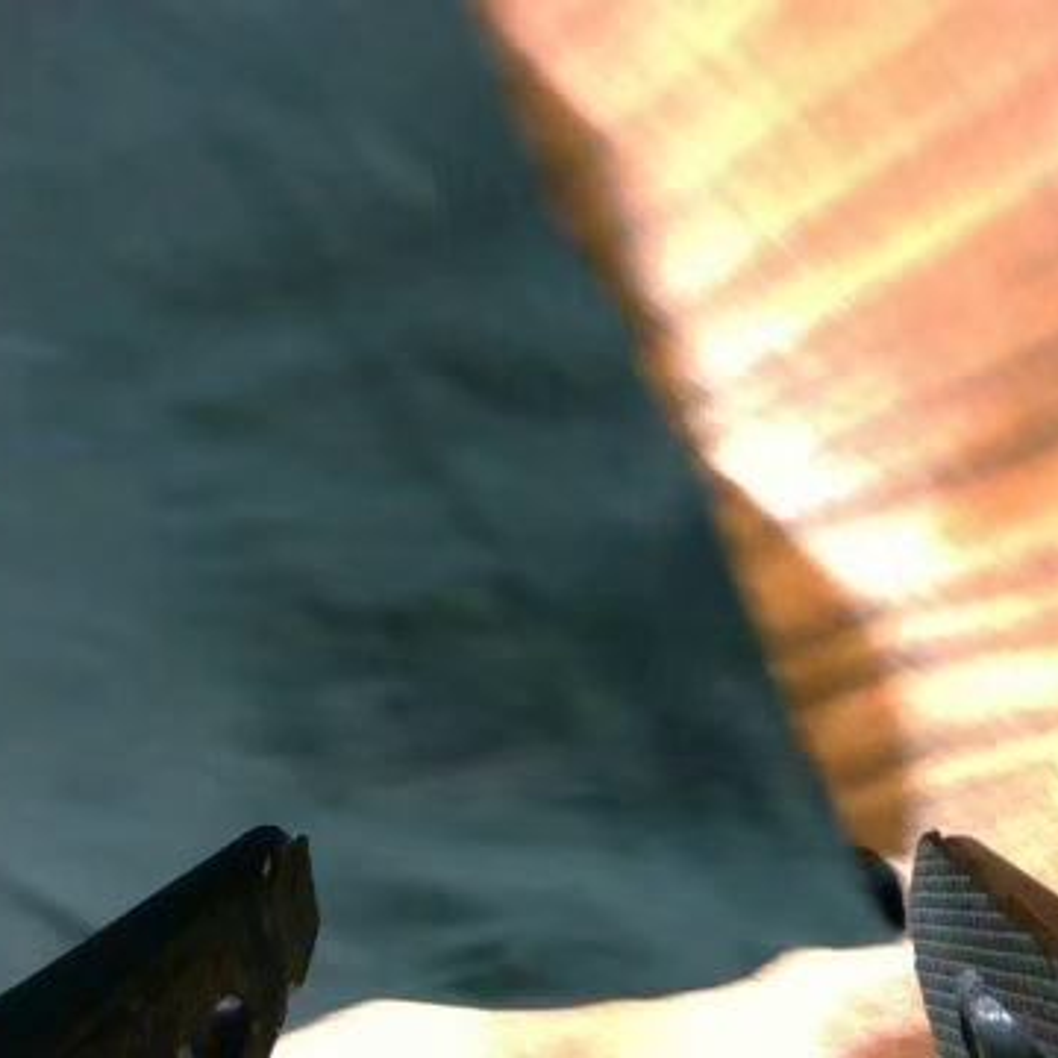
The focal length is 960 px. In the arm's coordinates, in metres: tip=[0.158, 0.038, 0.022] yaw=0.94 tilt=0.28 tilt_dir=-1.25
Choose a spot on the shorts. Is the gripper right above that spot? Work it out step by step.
Shorts: at (121, 442)
Spot straight below the gripper: (656, 630)
Gap right in the picture ≈ -0.069 m
Gap up in the picture ≈ 0.020 m
Picture right, in the arm's axes = (cos(yaw), sin(yaw)) = (cos(0.94), sin(0.94)) = (0.590, 0.808)
Picture up, in the arm's axes = (-sin(yaw), cos(yaw)) = (-0.808, 0.590)
Move = gap right * picture right + gap up * picture up = -0.069 * (0.590, 0.808) + 0.020 * (-0.808, 0.590) = (-0.057, -0.044) m
Goal = tip + move = (0.158, 0.038) + (-0.057, -0.044) = (0.101, -0.006) m
Distance to move = sqrt((-0.057)^2 + (-0.044)^2) = 0.072 m
Lined up (within 0.02 m)? 0.072 >= 0.02, so no
